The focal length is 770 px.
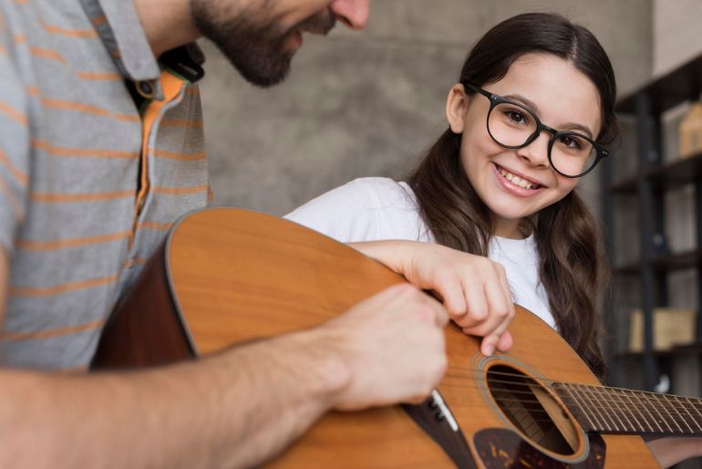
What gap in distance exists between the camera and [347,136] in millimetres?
4367

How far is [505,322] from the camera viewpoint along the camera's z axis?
124cm

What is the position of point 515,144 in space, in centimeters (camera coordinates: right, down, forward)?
(35, -19, 166)

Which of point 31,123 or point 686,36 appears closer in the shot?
point 31,123

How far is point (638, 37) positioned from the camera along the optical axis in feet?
15.7

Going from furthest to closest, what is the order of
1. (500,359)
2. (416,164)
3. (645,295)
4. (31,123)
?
(645,295), (416,164), (500,359), (31,123)

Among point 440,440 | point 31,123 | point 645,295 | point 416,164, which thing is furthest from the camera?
point 645,295

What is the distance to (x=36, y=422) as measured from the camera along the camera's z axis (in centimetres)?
60

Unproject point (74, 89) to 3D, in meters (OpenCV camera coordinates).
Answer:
(-0.31, -0.16, 0.86)

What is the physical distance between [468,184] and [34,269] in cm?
117

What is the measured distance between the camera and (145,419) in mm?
649

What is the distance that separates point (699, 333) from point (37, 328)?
3.72 m

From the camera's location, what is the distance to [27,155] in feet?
2.42

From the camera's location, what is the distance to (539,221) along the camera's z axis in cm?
199

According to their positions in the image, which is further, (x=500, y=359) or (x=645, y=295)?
(x=645, y=295)

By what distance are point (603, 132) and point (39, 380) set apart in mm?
1516

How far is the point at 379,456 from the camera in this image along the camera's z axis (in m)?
0.86

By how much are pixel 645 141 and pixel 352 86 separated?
5.40 ft

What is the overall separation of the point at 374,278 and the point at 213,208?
0.92 ft

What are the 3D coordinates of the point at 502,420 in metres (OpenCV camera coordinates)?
(0.21, 0.26, 1.08)

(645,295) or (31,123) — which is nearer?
(31,123)

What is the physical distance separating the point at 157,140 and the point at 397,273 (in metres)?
0.43

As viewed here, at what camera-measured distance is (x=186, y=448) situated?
0.67m
